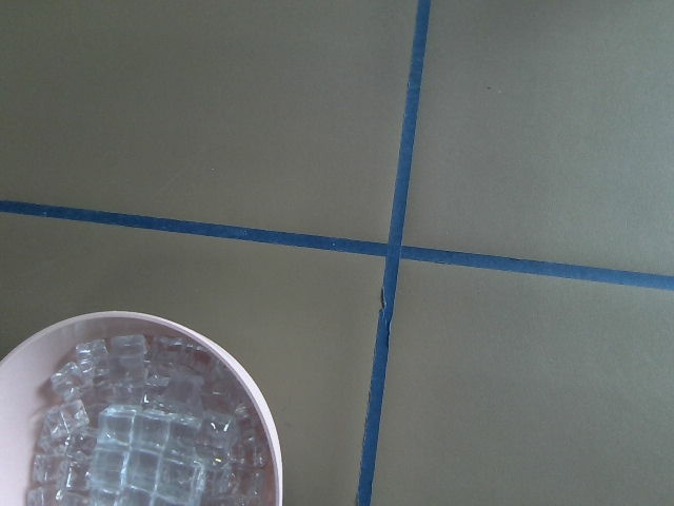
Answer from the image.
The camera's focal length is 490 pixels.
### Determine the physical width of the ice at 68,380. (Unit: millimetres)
22 millimetres

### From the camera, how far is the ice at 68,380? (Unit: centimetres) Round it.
33 centimetres

